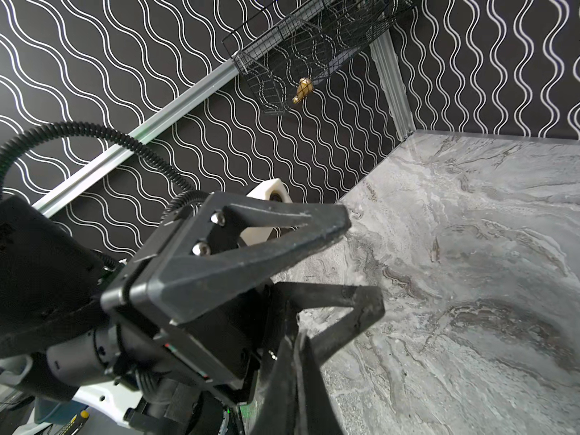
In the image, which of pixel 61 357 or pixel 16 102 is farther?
pixel 16 102

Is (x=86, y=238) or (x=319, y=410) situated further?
(x=86, y=238)

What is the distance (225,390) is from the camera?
0.134m

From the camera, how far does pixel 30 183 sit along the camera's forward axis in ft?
1.440

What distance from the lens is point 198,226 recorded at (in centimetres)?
11.8

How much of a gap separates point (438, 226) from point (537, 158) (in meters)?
0.208

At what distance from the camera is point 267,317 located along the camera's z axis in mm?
159

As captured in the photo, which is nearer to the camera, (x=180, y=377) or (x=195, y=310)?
(x=195, y=310)

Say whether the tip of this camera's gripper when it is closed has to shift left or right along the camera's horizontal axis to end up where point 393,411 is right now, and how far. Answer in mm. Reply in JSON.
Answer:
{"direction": "right", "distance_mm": 127}

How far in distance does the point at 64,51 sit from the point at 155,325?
1.725 ft

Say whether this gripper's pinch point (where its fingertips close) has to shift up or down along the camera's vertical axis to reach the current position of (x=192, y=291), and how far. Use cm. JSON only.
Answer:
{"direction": "up", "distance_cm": 2.2}

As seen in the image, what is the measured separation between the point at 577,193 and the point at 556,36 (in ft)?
0.793

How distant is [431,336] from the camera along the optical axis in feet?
1.089

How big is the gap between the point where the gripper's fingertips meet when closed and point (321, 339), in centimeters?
3.8

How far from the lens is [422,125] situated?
703 millimetres

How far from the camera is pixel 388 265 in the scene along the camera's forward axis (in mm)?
442

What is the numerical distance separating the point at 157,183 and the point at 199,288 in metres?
0.511

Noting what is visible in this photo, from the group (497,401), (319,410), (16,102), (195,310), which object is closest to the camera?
(319,410)

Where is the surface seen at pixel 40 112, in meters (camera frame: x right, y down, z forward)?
(-0.418, -0.167, 0.415)

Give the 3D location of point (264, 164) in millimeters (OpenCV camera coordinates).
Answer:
(-63, -127, 613)

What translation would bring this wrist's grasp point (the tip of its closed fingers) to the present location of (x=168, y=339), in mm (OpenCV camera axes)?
(-52, -1, 8)

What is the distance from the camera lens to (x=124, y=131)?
1.546 feet

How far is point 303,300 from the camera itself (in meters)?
0.162

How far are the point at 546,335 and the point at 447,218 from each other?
0.209 m

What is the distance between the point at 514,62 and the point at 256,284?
0.628m

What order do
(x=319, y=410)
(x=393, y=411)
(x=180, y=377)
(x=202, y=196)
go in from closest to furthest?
(x=319, y=410) < (x=180, y=377) < (x=202, y=196) < (x=393, y=411)

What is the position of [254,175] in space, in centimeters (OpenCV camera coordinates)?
(-8.9, -9.9, 61.1)
